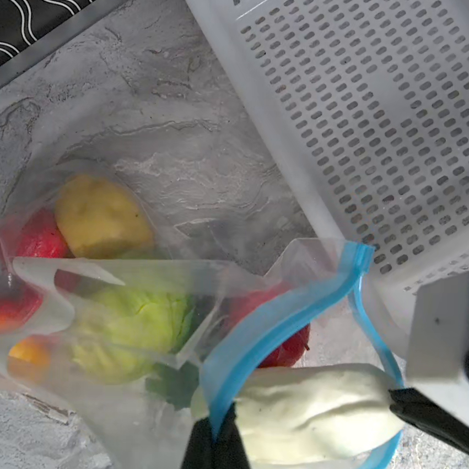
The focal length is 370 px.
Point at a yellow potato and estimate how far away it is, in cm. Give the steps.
Location: (102, 220)
Edge pixels: (58, 226), (139, 205)
Size in the image = √((139 - 58)² + (226 - 205)²) = 84 px
Real size ≈ 7.5 cm
Distance = focal length · real size / size in the image = 370 · 7.5 / 84 = 33.0 cm
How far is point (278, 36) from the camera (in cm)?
35.3
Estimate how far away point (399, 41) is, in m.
0.341
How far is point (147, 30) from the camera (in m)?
0.377
